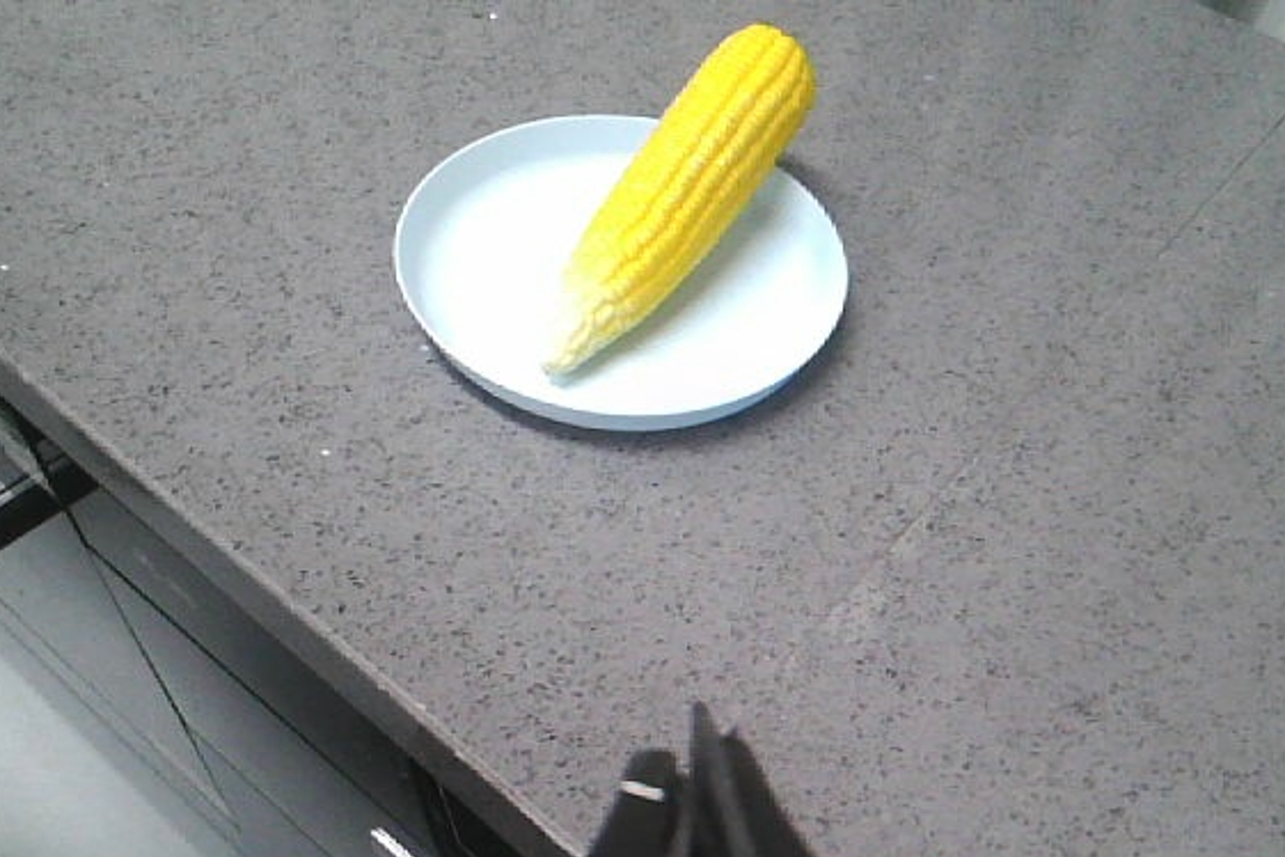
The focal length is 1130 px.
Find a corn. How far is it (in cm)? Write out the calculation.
Pixel: (690, 182)
Edges: (623, 172), (718, 239)
Span in pixels = sqrt((718 - 623)^2 + (239 - 172)^2) = 116 px
Physical span ≈ 4.6 cm
Distance from the camera = focal length * physical span / span in pixels = 1130 * 4.6 / 116 = 44.8 cm
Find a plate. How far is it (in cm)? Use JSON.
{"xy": [491, 223], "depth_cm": 49.0}
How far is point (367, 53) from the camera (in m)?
0.564
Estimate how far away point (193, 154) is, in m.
0.504
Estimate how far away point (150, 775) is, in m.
1.216
